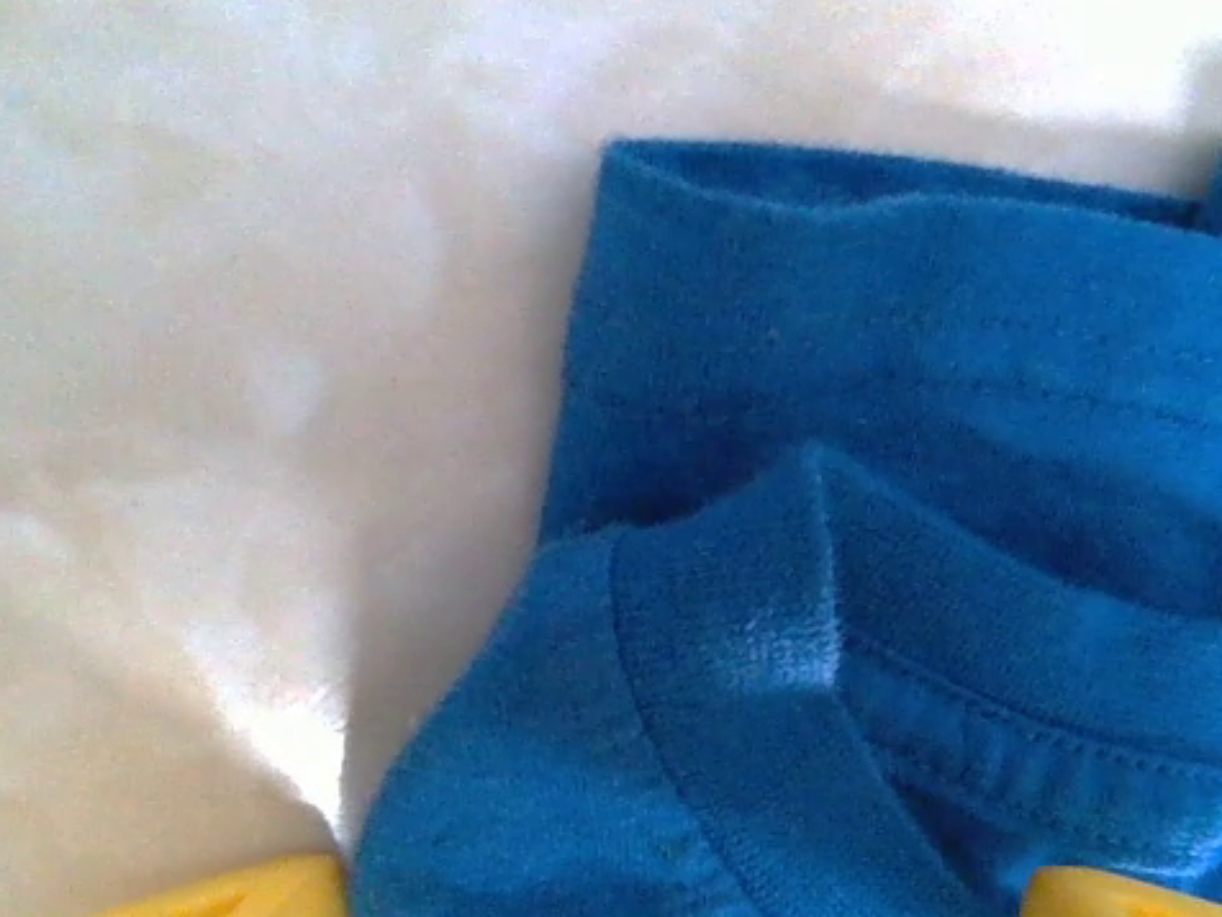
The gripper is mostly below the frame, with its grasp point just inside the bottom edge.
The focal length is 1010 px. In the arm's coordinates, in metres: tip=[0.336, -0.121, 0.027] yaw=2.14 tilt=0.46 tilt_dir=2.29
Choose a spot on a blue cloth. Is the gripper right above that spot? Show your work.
Blue cloth: pixel (987, 509)
Spot straight below the gripper: (684, 914)
Offset right in the picture ≈ 0.031 m
Offset up in the picture ≈ 0.035 m
Picture right, in the arm's axes = (cos(yaw), sin(yaw)) = (cos(2.14), sin(2.14)) = (-0.539, 0.842)
Picture up, in the arm's axes = (-sin(yaw), cos(yaw)) = (-0.842, -0.539)
Move = offset right · picture right + offset up · picture up = 0.031 · (-0.539, 0.842) + 0.035 · (-0.842, -0.539) = (-0.046, 0.007) m
New position = tip + move = (0.336, -0.121) + (-0.046, 0.007) = (0.290, -0.114) m
Length of the move = √((-0.046)² + 0.007²) = 0.047 m
Lined up (within 0.02 m)? 0.047 ≥ 0.02, so no
